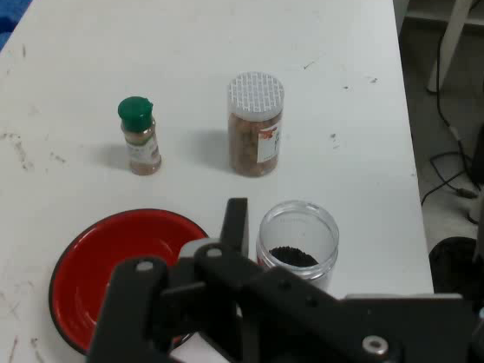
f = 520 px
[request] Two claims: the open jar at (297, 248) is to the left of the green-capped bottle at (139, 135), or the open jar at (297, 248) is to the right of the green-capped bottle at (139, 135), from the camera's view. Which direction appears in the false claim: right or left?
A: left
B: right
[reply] A
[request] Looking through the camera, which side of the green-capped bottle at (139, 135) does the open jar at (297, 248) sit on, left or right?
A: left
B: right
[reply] B
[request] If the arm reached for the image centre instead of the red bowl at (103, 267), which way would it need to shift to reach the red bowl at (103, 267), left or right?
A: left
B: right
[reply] A
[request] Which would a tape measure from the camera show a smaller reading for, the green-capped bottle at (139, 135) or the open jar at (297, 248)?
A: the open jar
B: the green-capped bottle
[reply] A
